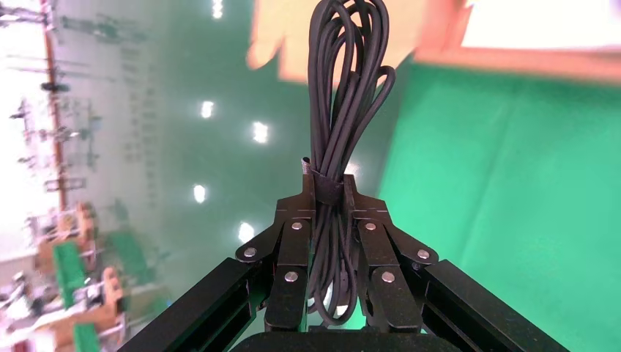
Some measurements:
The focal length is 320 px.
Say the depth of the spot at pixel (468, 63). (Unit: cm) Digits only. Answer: 28.4
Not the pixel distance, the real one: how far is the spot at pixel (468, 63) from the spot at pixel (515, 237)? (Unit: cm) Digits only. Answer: 16.3
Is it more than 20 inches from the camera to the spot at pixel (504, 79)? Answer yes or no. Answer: No
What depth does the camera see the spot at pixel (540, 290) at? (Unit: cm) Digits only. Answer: 27.8
